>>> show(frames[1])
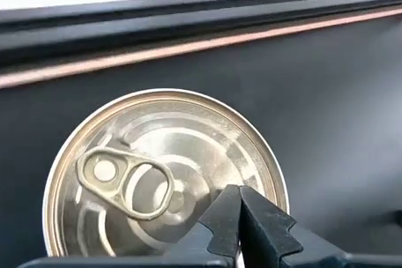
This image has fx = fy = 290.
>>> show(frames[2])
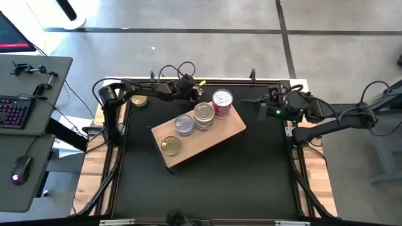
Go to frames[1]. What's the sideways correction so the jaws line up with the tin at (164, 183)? 1.2 inches to the left
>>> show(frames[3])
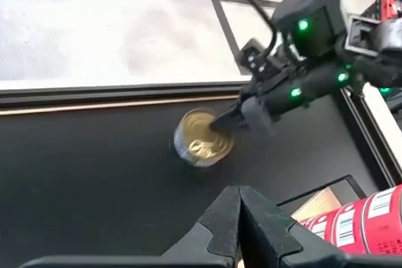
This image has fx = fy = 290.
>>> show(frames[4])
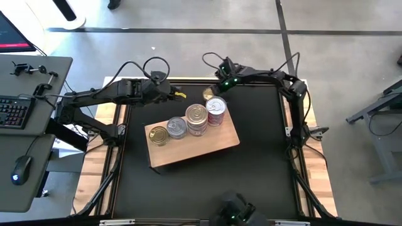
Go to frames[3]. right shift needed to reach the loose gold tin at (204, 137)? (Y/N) N
